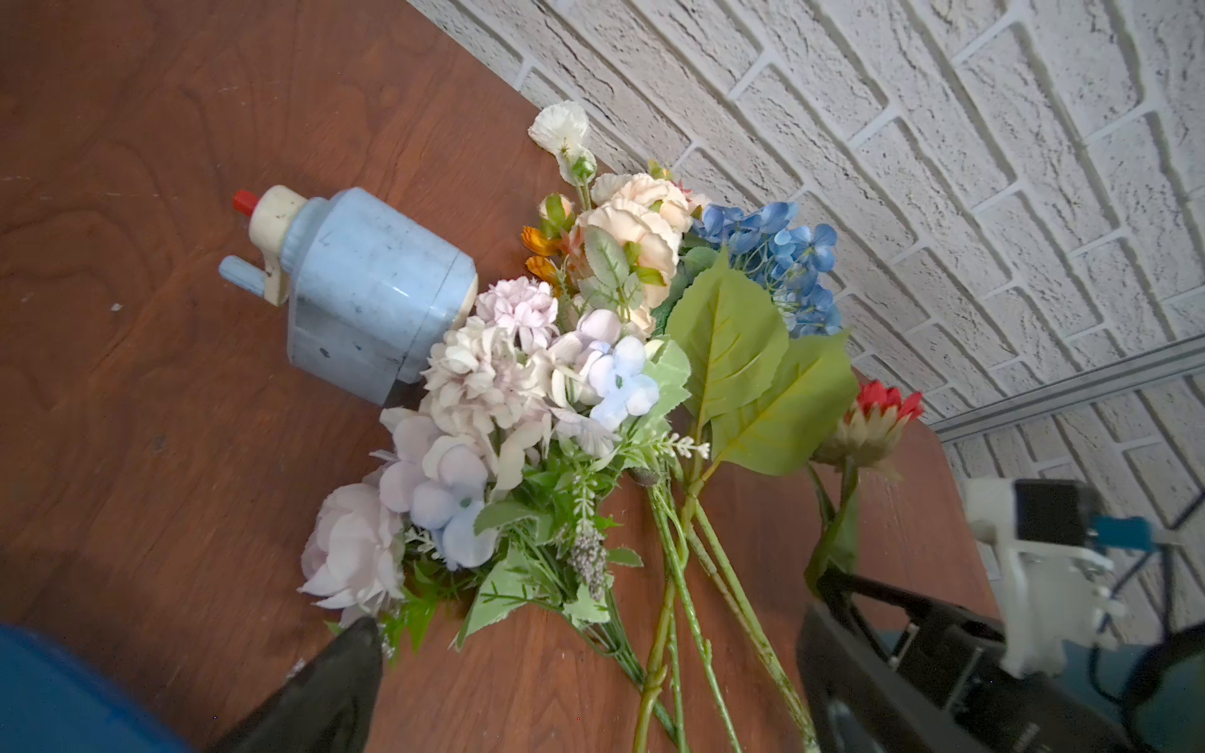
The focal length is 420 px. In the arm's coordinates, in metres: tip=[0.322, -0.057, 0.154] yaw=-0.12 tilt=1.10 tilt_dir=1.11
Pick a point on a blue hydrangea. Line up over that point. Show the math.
Blue hydrangea: pixel (784, 260)
Spot straight below the gripper: (416, 650)
Gap right in the picture ≈ 0.236 m
Gap up in the picture ≈ 0.282 m
Picture right, in the arm's axes = (cos(yaw), sin(yaw)) = (cos(-0.12), sin(-0.12)) = (0.993, -0.120)
Picture up, in the arm's axes = (-sin(yaw), cos(yaw)) = (0.120, 0.993)
Move = gap right × picture right + gap up × picture up = 0.236 × (0.993, -0.120) + 0.282 × (0.120, 0.993) = (0.268, 0.252) m
New position = tip + move = (0.322, -0.057) + (0.268, 0.252) = (0.590, 0.195) m
Length of the move = √(0.268² + 0.252²) = 0.368 m
Lined up before the move (within 0.02 m)? 0.368 ≥ 0.02, so no
